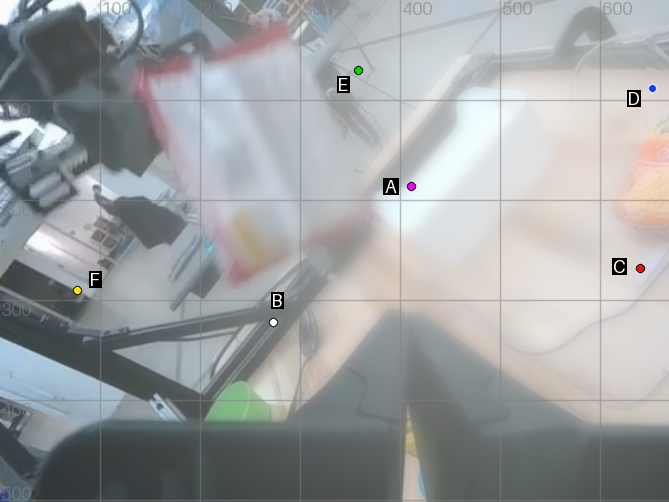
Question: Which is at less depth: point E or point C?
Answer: Point C is in front.

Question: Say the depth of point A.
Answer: The depth is 62.0 cm.

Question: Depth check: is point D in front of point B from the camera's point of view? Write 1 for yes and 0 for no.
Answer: 1

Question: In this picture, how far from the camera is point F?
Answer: I'd estimate 456.8 cm.

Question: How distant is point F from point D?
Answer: About 503.7 cm apart.

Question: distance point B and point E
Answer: About 431.4 cm, straight-line.

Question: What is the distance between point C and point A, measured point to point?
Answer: They're about 32.7 cm apart.

